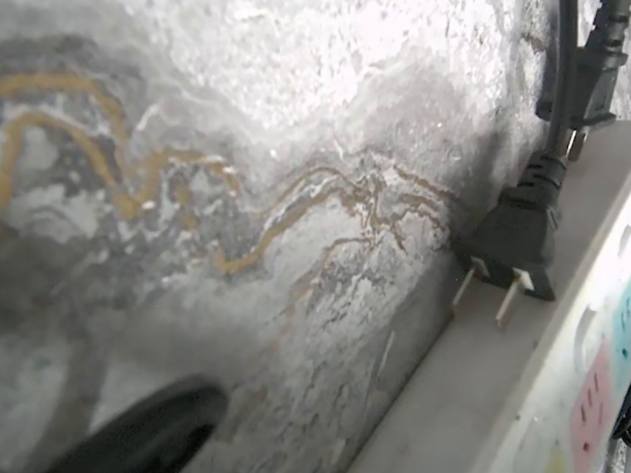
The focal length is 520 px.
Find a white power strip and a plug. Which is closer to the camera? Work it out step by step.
White power strip: pixel (488, 443), depth ≈ 11.1 cm
Plug: pixel (503, 251), depth ≈ 13.7 cm
Compare the depths: 11.1 < 13.7
Closer to the camera: white power strip
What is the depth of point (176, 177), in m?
0.080
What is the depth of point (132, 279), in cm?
7.7
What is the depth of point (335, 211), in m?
0.108
